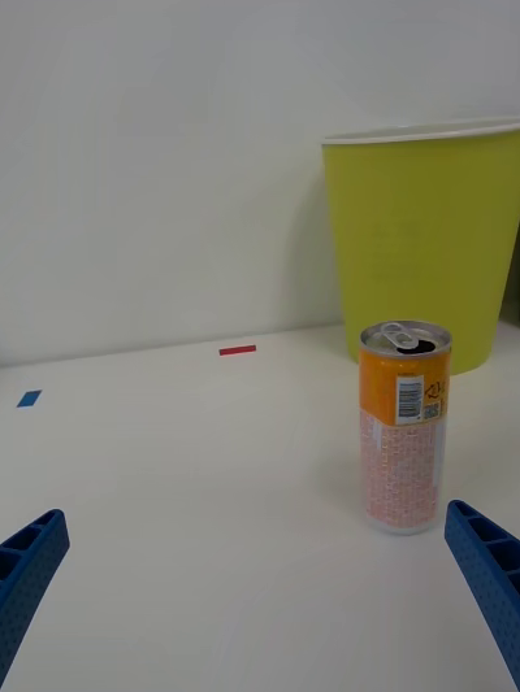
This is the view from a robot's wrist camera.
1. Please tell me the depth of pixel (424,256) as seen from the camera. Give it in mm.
462
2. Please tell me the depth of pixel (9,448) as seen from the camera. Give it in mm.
488
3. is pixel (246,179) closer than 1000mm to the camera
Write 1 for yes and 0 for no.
1
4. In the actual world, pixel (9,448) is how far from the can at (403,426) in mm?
384
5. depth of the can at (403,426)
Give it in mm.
293
